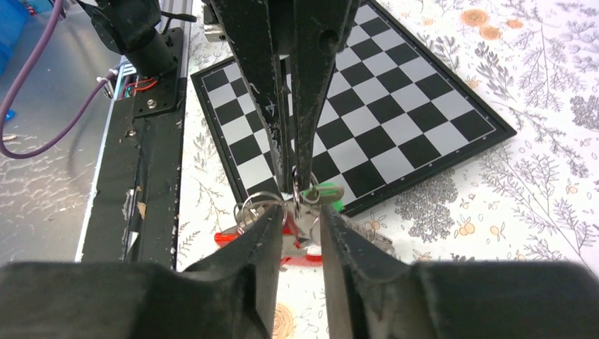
With the gripper as reference, the black-and-white chessboard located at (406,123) sits to the right.
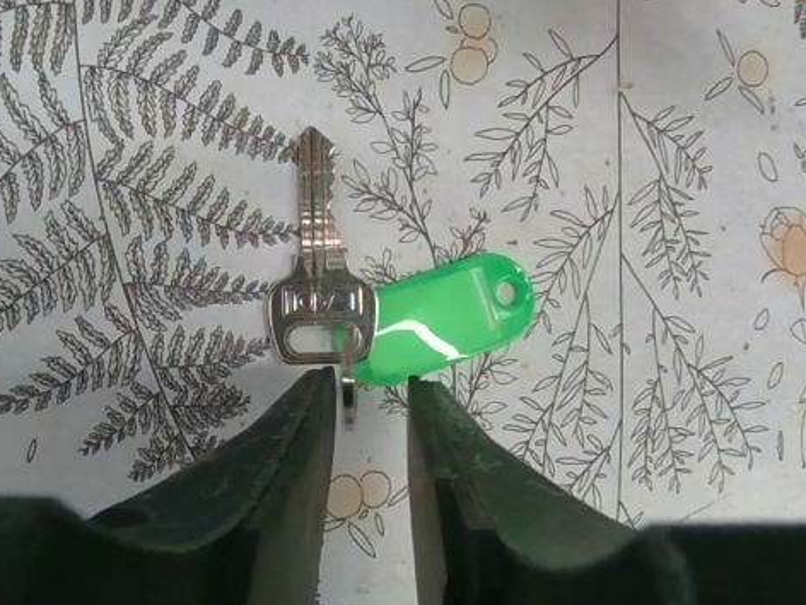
With the gripper as reference, the green-tagged key sits to the right.
